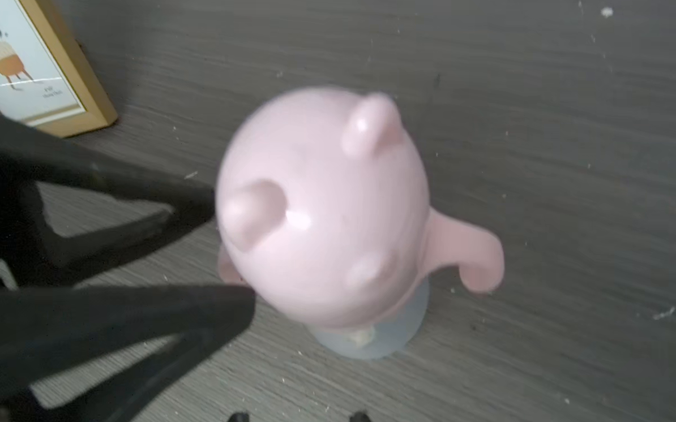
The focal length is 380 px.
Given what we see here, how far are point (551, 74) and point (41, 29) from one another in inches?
16.46

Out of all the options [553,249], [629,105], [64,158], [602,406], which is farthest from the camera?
[629,105]

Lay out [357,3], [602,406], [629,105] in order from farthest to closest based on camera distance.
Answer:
[357,3], [629,105], [602,406]

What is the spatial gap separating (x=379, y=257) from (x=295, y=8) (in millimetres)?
361

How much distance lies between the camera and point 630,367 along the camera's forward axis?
220 millimetres

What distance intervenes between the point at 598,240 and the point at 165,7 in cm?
47.8

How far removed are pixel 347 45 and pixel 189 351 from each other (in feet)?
1.020

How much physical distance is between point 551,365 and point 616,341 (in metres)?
0.036

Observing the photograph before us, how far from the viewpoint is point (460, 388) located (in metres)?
0.231

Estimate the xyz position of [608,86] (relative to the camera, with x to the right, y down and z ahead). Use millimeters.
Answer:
(187, -81, 285)

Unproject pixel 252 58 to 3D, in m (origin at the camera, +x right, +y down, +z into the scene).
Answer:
(-0.088, -0.142, 0.373)

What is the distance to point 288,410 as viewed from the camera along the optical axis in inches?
9.62

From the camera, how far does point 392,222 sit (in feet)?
0.317

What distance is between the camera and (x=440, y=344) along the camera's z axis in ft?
0.794

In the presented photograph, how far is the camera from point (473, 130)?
293 millimetres

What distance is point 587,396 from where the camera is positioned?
21.9 centimetres

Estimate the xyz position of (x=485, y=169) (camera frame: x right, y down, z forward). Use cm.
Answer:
(10.2, -2.7, 28.0)

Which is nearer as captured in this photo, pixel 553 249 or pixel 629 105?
pixel 553 249

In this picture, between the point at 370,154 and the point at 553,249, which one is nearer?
the point at 370,154

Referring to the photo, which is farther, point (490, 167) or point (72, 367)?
point (490, 167)

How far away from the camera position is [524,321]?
0.238 metres

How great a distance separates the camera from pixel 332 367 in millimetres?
249

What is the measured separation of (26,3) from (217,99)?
0.168 metres
